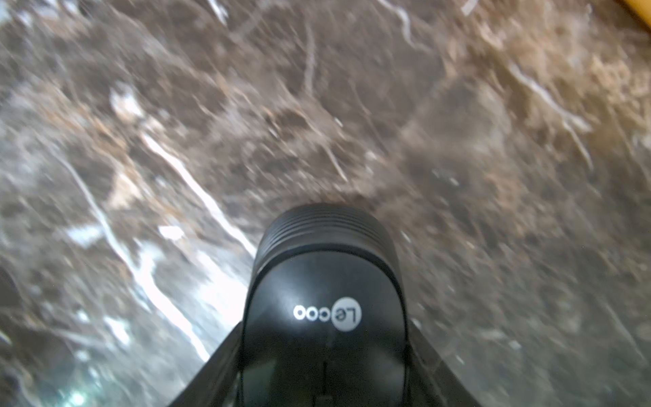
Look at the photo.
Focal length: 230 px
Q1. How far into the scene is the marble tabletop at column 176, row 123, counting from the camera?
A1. 102 millimetres

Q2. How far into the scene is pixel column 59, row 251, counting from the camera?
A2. 99 millimetres

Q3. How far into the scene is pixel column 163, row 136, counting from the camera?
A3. 101 millimetres

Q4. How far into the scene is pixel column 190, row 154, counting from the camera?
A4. 101 millimetres

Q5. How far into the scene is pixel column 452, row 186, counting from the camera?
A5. 105 millimetres

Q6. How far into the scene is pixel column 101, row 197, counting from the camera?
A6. 100 millimetres

